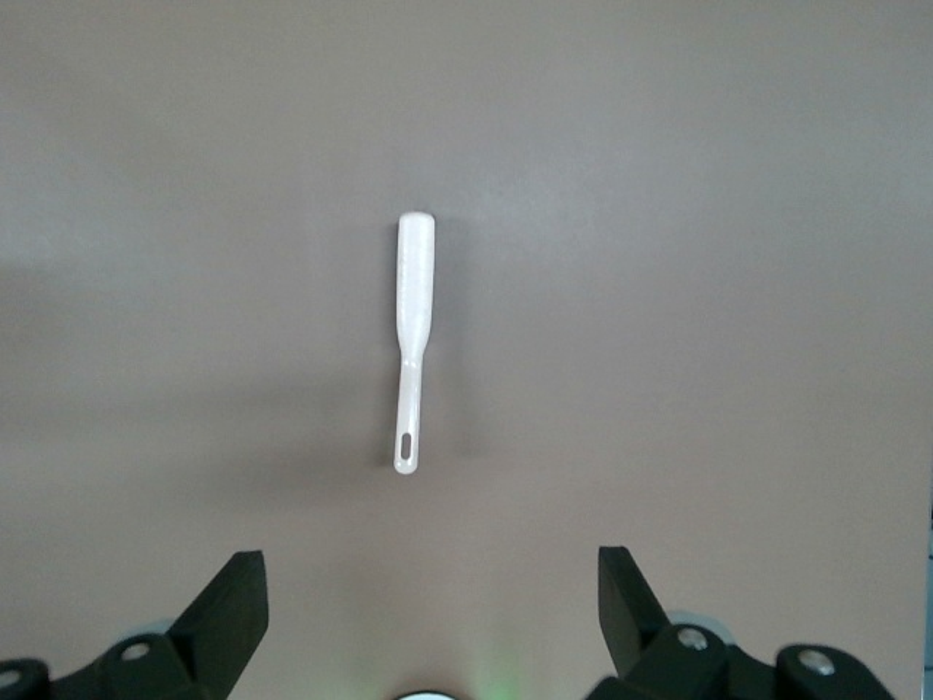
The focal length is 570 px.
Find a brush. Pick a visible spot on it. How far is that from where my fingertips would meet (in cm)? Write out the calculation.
Where the fingertips would meet: at (432, 557), depth ≈ 16.4 cm
Brush: at (411, 334), depth ≈ 60.6 cm
Forward = object depth − fingertip depth = 60.6 − 16.4 = 44.2 cm
Right of the fingertips ≈ -5.2 cm
Down from the fingertips ≈ -7.9 cm
Distance = √(forward² + right² + down²) = √(44.2² + (-5.2)² + (-7.9)²) = 45.2 cm
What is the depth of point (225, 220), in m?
0.629
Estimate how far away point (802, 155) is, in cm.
64.7
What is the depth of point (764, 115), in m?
0.639
